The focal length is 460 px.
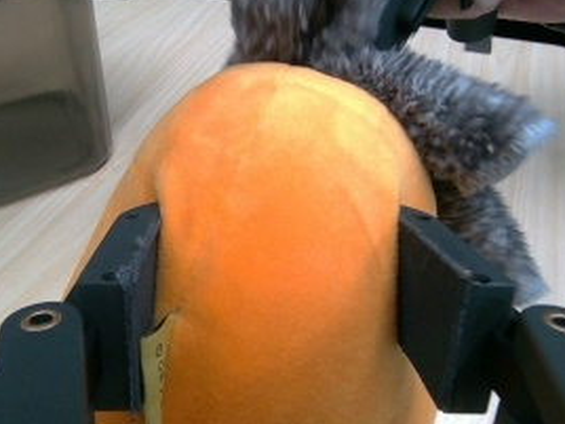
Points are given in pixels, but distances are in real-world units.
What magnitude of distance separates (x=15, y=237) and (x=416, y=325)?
0.233 metres

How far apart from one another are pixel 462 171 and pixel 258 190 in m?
0.058

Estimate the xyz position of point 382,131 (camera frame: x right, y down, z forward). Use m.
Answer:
(0.021, -0.017, 0.100)

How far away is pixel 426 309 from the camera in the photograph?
75mm

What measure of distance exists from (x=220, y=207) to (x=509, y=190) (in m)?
0.248

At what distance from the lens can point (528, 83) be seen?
0.375 meters

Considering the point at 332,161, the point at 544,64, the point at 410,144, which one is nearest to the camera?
the point at 332,161

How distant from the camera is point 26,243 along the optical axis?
0.235 meters

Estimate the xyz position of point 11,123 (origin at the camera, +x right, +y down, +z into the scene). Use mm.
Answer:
(-142, -47, 225)

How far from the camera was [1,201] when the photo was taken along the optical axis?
0.252 meters

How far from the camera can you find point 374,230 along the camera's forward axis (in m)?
0.084

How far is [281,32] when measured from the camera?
127mm

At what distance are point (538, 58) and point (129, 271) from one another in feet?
1.432

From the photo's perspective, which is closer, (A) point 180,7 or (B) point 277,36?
(B) point 277,36

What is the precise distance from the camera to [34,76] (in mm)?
217

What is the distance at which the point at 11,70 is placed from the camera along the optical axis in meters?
0.208

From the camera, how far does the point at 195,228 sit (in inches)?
3.19

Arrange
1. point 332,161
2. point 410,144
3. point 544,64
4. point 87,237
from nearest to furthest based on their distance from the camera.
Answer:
1. point 332,161
2. point 410,144
3. point 87,237
4. point 544,64

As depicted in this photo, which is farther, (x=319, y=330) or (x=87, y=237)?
(x=87, y=237)

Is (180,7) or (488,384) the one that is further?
(180,7)

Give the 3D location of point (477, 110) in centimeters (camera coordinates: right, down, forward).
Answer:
(4.8, -2.5, 11.9)

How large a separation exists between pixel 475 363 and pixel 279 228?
3.6 centimetres
